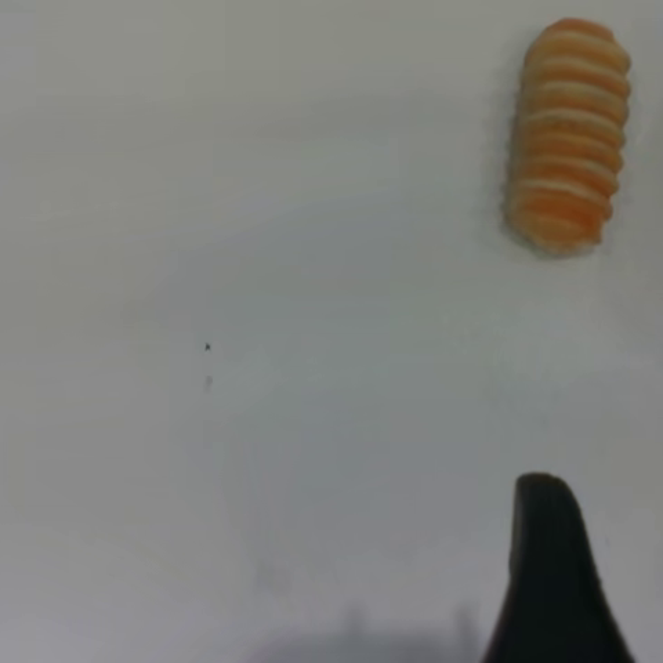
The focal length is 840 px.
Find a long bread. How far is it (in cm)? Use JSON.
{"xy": [569, 134], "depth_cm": 47.5}
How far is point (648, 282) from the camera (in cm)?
49.0
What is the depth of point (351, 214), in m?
0.50
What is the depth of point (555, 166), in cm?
47.1
